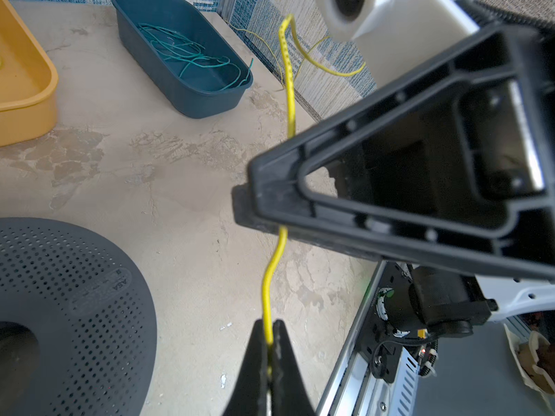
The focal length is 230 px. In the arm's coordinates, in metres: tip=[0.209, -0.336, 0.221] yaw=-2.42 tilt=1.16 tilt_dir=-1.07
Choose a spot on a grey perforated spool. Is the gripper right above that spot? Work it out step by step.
Grey perforated spool: pixel (41, 275)
Going straight down, the gripper lands at: (182, 368)
Offset right in the image: about -0.126 m
Offset up in the image: about 0.051 m
Image right, in the arm's axes = (cos(yaw), sin(yaw)) = (cos(-2.42), sin(-2.42)) = (-0.751, -0.661)
Image up, in the arm's axes = (-sin(yaw), cos(yaw)) = (0.661, -0.751)
Move = offset right * image right + offset up * image up = -0.126 * (-0.751, -0.661) + 0.051 * (0.661, -0.751) = (0.128, 0.045) m
New position = tip + move = (0.209, -0.336) + (0.128, 0.045) = (0.337, -0.291) m
Length of the move = sqrt(0.128^2 + 0.045^2) = 0.136 m
Lined up (within 0.02 m)? 0.136 >= 0.02, so no
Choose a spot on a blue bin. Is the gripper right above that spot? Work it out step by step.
Blue bin: pixel (193, 94)
Going straight down, the gripper lands at: (182, 368)
Offset right in the image: about -0.064 m (as if seen from straight overhead; perspective puts the point's pixel right of the landing spot)
Offset up in the image: about 0.330 m
Image right, in the arm's axes = (cos(yaw), sin(yaw)) = (cos(-2.42), sin(-2.42)) = (-0.751, -0.661)
Image up, in the arm's axes = (-sin(yaw), cos(yaw)) = (0.661, -0.751)
Move = offset right * image right + offset up * image up = -0.064 * (-0.751, -0.661) + 0.330 * (0.661, -0.751) = (0.266, -0.206) m
New position = tip + move = (0.209, -0.336) + (0.266, -0.206) = (0.475, -0.542) m
Length of the move = sqrt(0.266^2 + (-0.206)^2) = 0.336 m
Lined up (within 0.02 m)? 0.336 >= 0.02, so no
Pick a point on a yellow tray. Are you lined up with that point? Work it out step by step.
Yellow tray: pixel (4, 104)
Going straight down, the gripper lands at: (182, 368)
Offset right in the image: about -0.218 m
Offset up in the image: about 0.192 m
Image right, in the arm's axes = (cos(yaw), sin(yaw)) = (cos(-2.42), sin(-2.42)) = (-0.751, -0.661)
Image up, in the arm's axes = (-sin(yaw), cos(yaw)) = (0.661, -0.751)
Move = offset right * image right + offset up * image up = -0.218 * (-0.751, -0.661) + 0.192 * (0.661, -0.751) = (0.291, 0.000) m
New position = tip + move = (0.209, -0.336) + (0.291, 0.000) = (0.500, -0.336) m
Length of the move = sqrt(0.291^2 + 0.000^2) = 0.291 m
Lined up (within 0.02 m)? 0.291 >= 0.02, so no
